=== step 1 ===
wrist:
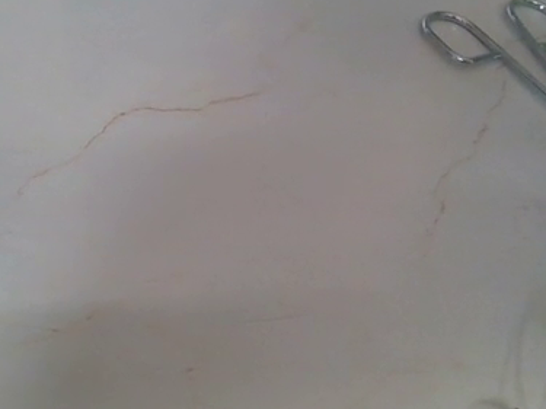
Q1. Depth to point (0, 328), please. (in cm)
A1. 20.0 centimetres.

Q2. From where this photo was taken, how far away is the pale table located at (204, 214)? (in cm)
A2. 24.7 centimetres.

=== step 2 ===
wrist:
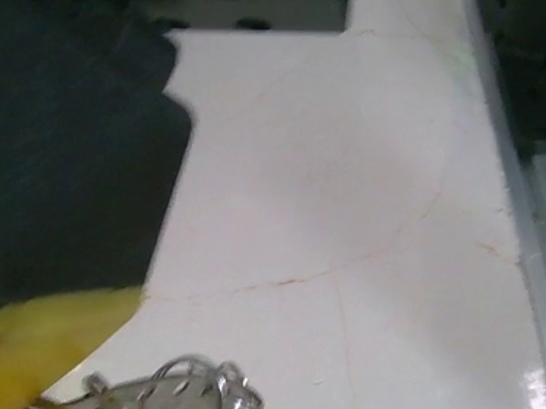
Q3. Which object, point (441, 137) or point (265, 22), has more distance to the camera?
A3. Point (441, 137).

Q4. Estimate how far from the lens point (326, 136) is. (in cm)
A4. 38.1 centimetres.

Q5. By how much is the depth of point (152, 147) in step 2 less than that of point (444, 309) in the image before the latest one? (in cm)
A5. 15.8 centimetres.

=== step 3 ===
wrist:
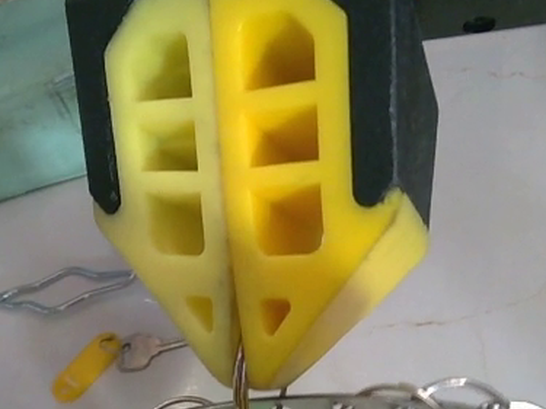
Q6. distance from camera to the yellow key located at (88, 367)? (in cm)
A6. 32.0 centimetres.

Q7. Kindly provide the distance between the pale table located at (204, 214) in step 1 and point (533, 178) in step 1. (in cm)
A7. 17.2 centimetres.

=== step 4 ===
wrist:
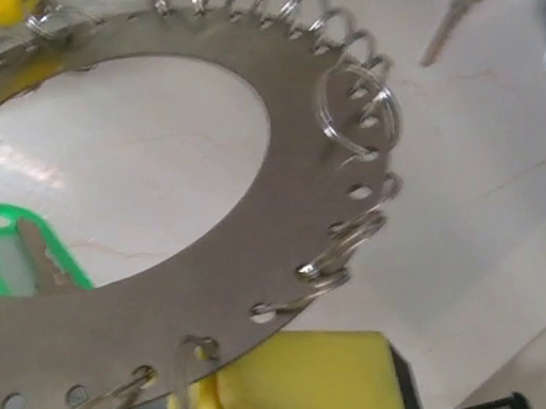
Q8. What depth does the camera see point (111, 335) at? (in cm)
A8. 9.7 centimetres.

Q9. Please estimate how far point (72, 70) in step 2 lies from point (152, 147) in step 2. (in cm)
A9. 2.2 centimetres.

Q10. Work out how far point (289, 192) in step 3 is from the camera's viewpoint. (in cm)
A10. 8.3 centimetres.

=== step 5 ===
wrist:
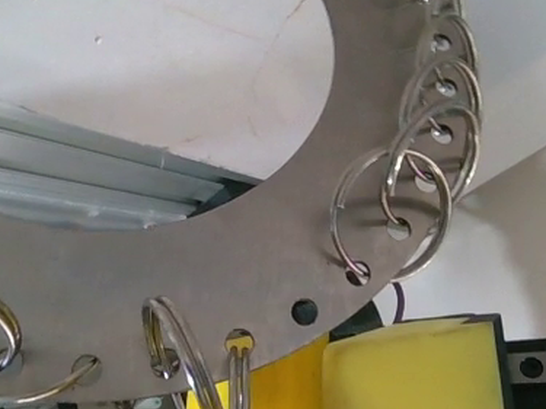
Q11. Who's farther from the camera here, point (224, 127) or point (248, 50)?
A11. Point (224, 127).

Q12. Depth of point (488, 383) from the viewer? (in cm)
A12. 10.3 centimetres.

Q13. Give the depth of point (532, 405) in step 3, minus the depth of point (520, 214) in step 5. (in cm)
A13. -44.7 centimetres.

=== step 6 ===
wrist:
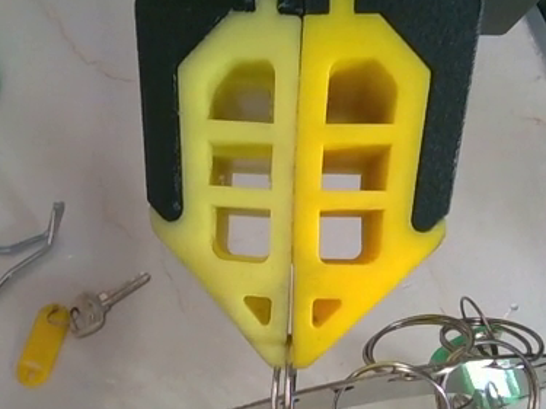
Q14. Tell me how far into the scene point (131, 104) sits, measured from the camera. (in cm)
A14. 39.2 centimetres.

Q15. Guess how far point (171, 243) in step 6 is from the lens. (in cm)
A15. 9.8 centimetres.

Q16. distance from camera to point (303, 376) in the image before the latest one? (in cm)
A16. 12.3 centimetres.

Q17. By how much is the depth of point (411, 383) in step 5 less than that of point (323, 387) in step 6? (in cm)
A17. 15.2 centimetres.

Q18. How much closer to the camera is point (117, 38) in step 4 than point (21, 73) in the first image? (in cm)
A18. 8.4 centimetres.

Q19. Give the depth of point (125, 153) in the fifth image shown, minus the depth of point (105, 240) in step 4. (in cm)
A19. 9.0 centimetres.

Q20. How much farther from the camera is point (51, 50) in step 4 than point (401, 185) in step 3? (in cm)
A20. 10.4 centimetres.

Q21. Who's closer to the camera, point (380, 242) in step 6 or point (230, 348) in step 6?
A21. Point (380, 242) in step 6.

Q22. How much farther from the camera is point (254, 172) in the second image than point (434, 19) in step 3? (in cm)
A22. 24.1 centimetres.

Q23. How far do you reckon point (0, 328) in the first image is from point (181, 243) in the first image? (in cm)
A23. 7.7 centimetres.

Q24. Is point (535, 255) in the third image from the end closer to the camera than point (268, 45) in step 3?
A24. No.

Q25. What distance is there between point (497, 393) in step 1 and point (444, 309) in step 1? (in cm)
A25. 3.9 centimetres.

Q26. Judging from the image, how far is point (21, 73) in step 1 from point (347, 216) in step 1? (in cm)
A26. 17.0 centimetres.

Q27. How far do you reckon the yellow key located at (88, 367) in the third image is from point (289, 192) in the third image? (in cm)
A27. 27.8 centimetres.

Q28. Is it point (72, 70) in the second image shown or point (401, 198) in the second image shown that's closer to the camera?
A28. Point (72, 70) in the second image shown.

